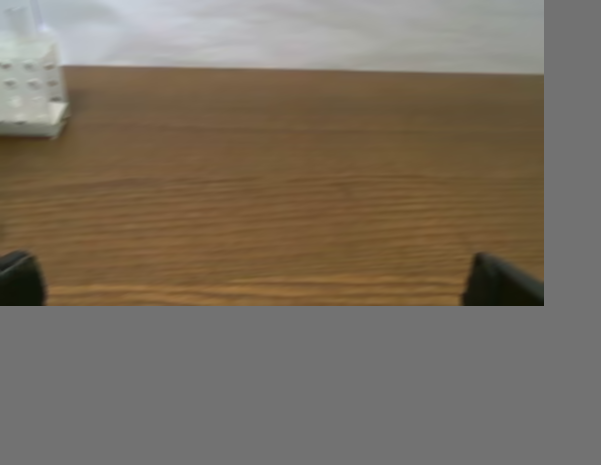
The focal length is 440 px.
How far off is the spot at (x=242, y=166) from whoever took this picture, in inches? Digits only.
16.7
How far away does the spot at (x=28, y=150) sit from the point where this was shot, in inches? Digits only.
16.4
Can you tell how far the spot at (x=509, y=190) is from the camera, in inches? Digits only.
17.0
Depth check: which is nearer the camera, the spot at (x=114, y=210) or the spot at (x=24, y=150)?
spot at (x=114, y=210)
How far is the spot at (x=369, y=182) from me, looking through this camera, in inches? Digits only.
16.6
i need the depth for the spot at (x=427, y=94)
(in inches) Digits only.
23.7
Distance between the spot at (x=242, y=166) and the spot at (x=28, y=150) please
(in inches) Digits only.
8.3
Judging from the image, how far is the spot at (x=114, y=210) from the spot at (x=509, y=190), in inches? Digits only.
14.5
